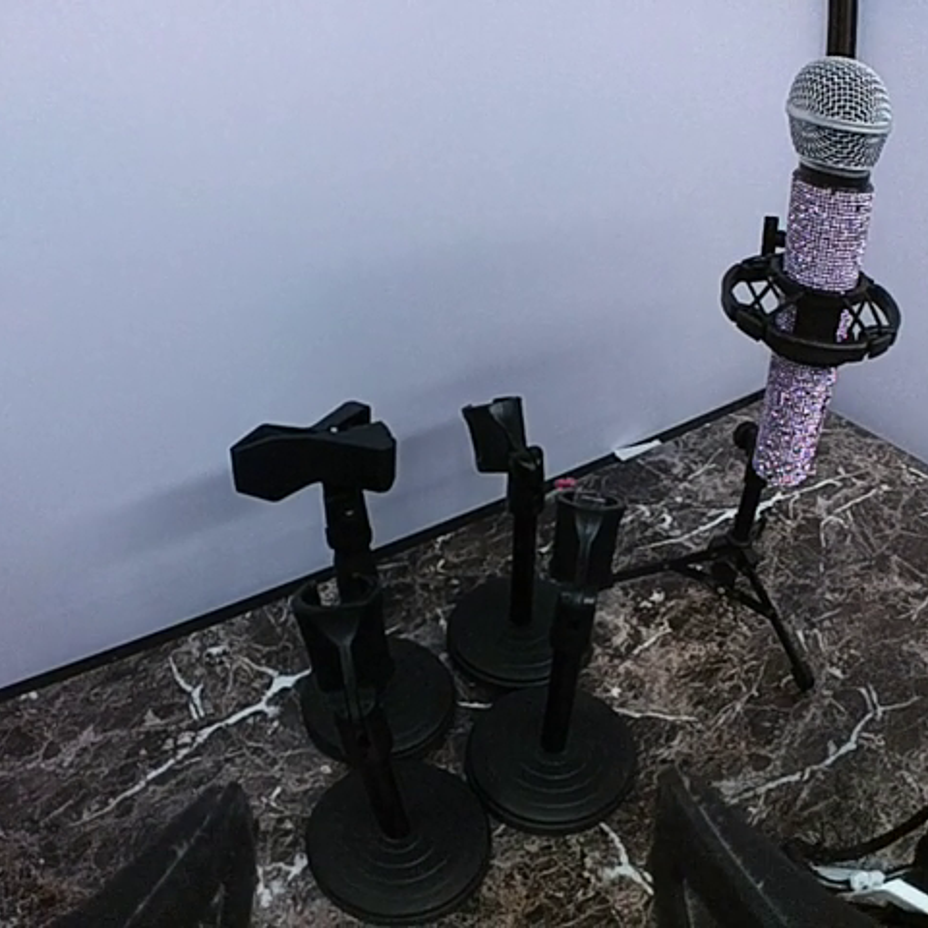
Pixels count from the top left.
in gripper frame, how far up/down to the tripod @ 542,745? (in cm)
down: 23.1
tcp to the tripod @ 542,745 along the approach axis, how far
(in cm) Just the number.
22.4
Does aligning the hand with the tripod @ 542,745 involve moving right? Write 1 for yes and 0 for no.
1
